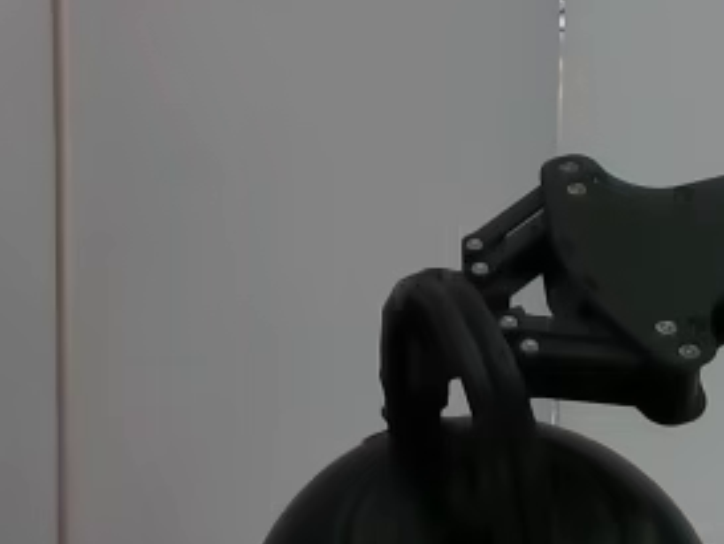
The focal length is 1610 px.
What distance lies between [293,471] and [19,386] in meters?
0.173

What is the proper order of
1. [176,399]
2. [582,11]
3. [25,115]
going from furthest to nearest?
[582,11] → [176,399] → [25,115]

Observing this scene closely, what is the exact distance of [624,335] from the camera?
1.344 feet

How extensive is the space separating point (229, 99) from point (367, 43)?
0.108m

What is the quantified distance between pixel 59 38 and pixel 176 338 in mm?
134

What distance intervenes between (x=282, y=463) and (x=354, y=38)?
20.2 cm

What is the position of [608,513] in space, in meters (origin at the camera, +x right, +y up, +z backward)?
(0.058, -0.057, -0.378)

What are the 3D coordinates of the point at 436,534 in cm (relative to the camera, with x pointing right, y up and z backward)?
(1.7, -6.1, -37.3)

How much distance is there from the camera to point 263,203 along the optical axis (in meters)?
0.715

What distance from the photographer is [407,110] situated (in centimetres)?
80.5

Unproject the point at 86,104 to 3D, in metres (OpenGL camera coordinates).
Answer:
(-0.104, 0.063, -0.623)

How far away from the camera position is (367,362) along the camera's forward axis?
2.581 ft

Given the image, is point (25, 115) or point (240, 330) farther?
point (240, 330)

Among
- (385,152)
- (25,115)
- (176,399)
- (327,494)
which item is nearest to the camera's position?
(327,494)

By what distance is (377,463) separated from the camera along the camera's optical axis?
39.7 centimetres

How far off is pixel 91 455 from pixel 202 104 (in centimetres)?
15.3

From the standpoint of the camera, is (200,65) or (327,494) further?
(200,65)

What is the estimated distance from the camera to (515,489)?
35.3 cm

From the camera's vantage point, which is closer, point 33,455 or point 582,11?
point 33,455

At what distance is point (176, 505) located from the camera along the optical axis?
0.676m

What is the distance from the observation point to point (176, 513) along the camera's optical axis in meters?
0.676

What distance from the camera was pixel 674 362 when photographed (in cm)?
40.5

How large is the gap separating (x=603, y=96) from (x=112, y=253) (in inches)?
15.23
